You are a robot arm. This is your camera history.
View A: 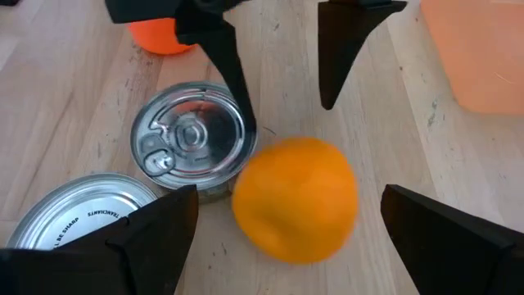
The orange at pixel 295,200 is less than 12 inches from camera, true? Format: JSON {"estimate": true}
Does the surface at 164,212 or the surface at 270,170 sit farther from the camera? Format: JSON {"estimate": "surface at 270,170"}
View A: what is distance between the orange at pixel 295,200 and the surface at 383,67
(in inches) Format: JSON {"estimate_in": 8.0}
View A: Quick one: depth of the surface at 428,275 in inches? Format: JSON {"estimate_in": 3.1}
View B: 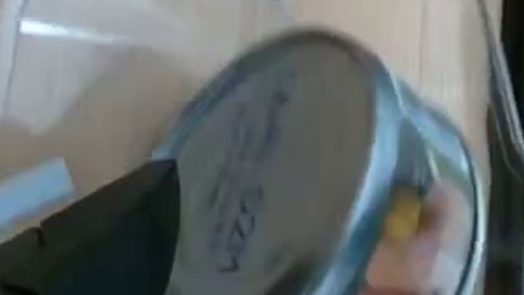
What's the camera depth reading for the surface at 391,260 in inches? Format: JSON {"estimate_in": 3.8}
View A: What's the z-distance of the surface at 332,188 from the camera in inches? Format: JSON {"estimate_in": 5.4}
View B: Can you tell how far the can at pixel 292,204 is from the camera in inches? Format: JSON {"estimate_in": 4.1}
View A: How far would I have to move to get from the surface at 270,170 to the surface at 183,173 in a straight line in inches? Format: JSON {"estimate_in": 2.7}
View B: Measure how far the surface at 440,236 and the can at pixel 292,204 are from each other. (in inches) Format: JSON {"estimate_in": 1.1}
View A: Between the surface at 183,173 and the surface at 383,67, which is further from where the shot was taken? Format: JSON {"estimate": "surface at 383,67"}
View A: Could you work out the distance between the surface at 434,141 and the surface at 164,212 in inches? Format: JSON {"estimate_in": 9.3}
